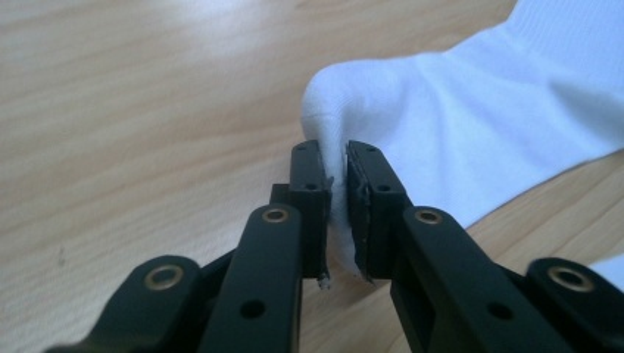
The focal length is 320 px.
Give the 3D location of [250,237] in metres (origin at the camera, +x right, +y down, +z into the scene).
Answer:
(-0.013, 0.013, 0.069)

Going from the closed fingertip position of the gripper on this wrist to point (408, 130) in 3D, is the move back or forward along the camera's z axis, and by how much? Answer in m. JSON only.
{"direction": "forward", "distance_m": 0.035}

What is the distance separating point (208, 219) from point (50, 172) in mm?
67

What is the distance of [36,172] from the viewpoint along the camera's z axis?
0.413 feet

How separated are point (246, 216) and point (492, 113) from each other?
4.91 inches

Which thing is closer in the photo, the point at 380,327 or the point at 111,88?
the point at 380,327

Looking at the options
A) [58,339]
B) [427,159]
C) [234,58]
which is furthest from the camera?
[234,58]

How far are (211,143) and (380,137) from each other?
7.3cm

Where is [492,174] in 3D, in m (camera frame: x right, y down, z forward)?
(0.080, -0.001, 0.140)

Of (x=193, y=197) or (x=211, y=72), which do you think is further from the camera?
(x=211, y=72)

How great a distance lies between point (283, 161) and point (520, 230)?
103 mm

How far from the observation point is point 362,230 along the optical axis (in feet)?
0.287

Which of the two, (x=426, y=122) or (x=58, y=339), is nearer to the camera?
(x=58, y=339)

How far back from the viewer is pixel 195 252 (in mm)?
118

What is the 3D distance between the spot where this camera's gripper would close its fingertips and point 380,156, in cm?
1.8

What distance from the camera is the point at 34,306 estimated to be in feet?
0.349

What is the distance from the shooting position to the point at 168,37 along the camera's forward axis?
16.1cm

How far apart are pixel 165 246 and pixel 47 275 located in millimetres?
40

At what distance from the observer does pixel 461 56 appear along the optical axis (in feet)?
0.556

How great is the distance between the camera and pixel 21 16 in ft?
0.522

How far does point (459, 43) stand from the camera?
17.6cm

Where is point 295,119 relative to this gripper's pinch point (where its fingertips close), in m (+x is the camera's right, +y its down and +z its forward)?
(-0.012, -0.021, 0.038)

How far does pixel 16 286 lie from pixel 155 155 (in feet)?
0.208

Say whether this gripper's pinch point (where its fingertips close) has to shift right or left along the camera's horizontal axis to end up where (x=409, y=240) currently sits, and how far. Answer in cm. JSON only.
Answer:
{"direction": "right", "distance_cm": 1.7}

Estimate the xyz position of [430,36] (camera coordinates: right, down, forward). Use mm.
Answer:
(66, -78, 176)

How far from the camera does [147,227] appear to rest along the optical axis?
0.120 metres

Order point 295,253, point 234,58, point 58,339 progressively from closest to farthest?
point 295,253
point 58,339
point 234,58
